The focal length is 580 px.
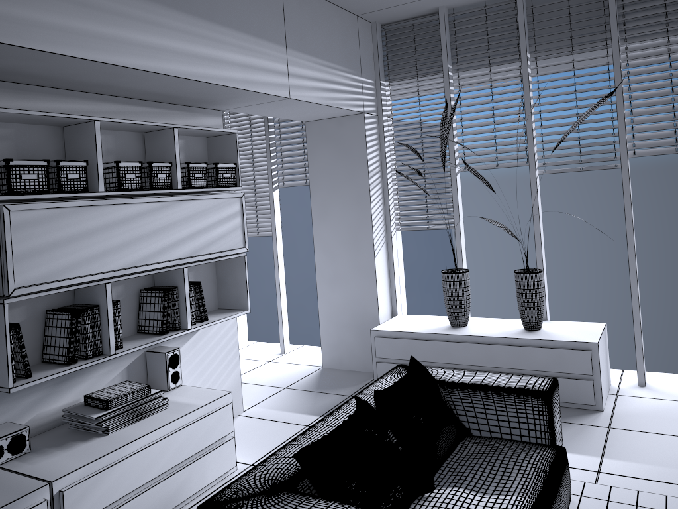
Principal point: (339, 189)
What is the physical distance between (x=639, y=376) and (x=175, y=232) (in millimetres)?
3424

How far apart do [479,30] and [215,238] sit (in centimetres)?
279

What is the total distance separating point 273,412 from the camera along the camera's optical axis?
4.23 meters

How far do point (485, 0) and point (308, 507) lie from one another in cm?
416

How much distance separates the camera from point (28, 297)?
2.64m

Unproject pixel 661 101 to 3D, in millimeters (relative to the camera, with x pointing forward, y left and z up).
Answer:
(4227, -2333, 640)

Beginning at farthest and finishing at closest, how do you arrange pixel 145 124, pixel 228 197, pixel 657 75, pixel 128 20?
pixel 657 75
pixel 228 197
pixel 145 124
pixel 128 20

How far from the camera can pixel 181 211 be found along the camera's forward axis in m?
3.47

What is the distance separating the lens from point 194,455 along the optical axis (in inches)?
121

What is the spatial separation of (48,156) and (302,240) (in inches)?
379

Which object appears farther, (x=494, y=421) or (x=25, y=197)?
(x=494, y=421)

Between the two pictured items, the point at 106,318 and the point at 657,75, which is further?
the point at 657,75

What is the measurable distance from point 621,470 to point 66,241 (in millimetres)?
3045

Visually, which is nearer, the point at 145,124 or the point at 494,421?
the point at 494,421

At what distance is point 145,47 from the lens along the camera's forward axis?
2.91 metres

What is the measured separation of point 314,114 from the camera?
4882 millimetres

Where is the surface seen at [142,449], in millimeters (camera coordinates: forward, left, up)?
(2767, 934, -1232)

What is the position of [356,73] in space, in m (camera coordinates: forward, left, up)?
(4.90, -0.15, 0.97)

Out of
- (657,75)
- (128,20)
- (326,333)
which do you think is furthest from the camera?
(326,333)

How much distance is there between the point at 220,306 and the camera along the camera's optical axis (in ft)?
13.4

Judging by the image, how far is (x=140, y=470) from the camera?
275cm

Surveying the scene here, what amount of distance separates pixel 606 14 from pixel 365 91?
195 centimetres

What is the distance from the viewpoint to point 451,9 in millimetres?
5011
